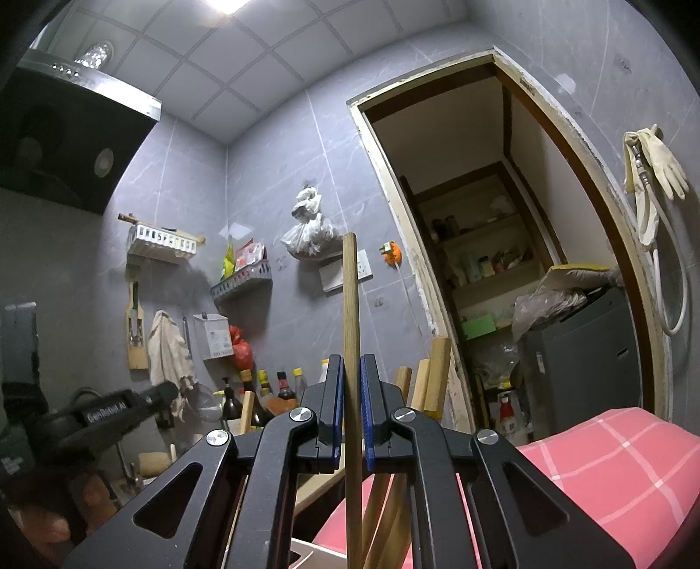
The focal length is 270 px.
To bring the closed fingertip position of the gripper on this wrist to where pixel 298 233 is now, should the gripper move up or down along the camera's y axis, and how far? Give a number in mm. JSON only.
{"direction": "up", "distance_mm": 228}

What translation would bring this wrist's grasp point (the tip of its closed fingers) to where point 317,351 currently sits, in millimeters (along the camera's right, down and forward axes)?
(-100, 159, 740)

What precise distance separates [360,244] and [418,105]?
113.2 centimetres

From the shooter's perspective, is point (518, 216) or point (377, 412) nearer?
point (377, 412)

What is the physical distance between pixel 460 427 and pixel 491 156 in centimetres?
202.2

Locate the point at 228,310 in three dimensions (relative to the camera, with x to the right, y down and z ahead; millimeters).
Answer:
(-496, 76, 1047)

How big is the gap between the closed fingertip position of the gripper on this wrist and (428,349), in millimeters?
640

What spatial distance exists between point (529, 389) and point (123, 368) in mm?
1791

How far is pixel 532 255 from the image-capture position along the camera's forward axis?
1.665 meters

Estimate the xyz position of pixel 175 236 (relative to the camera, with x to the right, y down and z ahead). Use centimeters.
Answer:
(-59.1, -19.3, 77.4)

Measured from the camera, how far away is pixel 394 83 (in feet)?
2.904

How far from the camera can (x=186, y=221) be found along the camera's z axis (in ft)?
3.188

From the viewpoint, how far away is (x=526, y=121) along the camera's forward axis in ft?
3.391

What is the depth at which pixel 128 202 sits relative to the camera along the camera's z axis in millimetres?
718

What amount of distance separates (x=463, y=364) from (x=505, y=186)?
5.505 feet

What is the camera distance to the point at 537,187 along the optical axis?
137.9 centimetres

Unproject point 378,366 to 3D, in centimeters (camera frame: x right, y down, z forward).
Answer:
(9.2, 21.7, 77.0)

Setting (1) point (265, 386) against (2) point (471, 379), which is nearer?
(1) point (265, 386)

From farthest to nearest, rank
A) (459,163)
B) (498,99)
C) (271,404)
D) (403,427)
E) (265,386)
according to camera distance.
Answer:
(459,163)
(498,99)
(265,386)
(271,404)
(403,427)

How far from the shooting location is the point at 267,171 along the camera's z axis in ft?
3.664

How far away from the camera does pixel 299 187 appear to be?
1.004 metres

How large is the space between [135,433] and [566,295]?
1.680 meters

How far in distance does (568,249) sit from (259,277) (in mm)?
1755

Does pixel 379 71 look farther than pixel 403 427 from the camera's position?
Yes

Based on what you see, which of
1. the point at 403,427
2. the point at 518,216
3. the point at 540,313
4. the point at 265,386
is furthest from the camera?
the point at 518,216

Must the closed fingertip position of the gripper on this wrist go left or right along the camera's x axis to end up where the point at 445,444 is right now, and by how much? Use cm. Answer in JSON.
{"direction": "right", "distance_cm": 2.6}

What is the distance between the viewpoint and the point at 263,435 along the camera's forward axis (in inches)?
2.67
